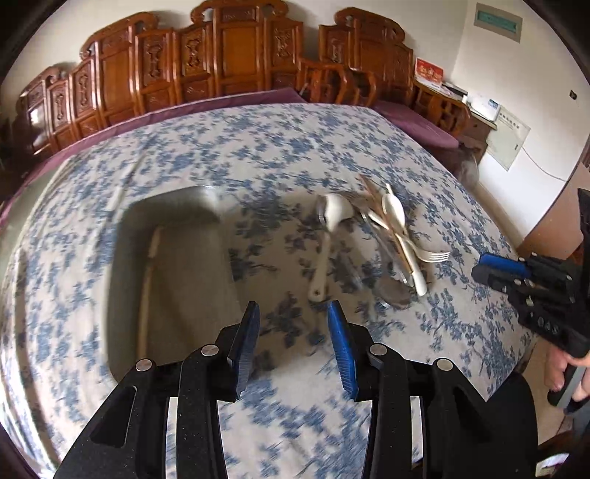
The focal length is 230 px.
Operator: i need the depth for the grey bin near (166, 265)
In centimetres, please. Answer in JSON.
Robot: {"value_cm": 23.0}
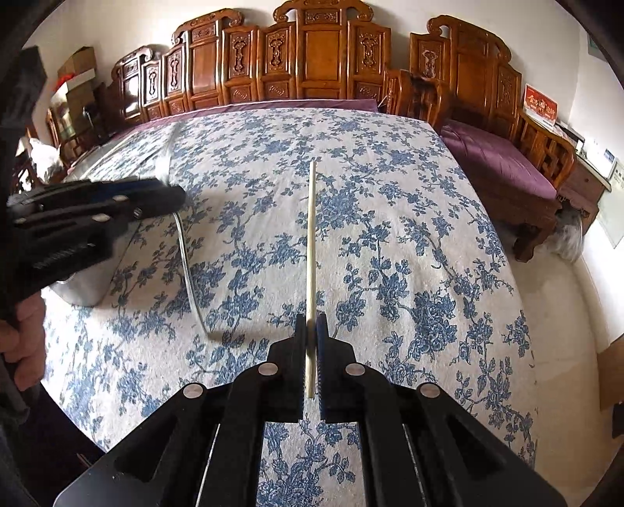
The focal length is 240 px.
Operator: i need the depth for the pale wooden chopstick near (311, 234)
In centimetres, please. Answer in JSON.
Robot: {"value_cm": 16.2}
